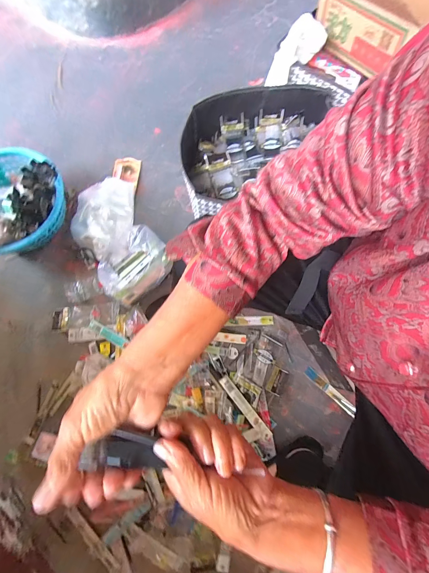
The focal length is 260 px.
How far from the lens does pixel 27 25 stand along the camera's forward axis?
105.6cm

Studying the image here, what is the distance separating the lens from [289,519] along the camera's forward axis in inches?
8.19

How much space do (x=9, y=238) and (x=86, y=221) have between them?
20.1cm

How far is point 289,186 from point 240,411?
580 mm

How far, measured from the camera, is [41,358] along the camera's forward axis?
734mm

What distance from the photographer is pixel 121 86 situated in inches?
37.75

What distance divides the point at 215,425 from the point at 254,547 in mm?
90

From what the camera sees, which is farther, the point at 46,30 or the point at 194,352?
the point at 46,30

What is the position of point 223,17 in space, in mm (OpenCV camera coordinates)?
(36, -1079, 1028)

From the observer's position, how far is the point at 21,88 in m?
0.963

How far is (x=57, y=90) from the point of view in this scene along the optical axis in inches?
37.71

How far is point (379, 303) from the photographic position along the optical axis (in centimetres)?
19.2

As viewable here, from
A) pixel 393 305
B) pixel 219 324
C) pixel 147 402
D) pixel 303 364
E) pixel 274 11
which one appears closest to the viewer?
pixel 393 305

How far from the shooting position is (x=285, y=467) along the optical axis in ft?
2.000

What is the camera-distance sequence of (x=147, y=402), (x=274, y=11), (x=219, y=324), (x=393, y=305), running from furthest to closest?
(x=274, y=11)
(x=219, y=324)
(x=147, y=402)
(x=393, y=305)

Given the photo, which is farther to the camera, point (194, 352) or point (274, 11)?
point (274, 11)

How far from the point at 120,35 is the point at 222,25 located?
0.403 metres

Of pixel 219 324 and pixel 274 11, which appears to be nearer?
pixel 219 324

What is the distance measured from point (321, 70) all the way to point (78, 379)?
3.712 ft

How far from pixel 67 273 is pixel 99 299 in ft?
0.543

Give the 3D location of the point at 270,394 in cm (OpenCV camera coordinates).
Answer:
(14.7, 28.0, 66.3)

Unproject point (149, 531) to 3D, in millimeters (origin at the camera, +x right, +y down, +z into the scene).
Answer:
(-158, 593, 620)

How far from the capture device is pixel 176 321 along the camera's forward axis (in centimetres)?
22.0
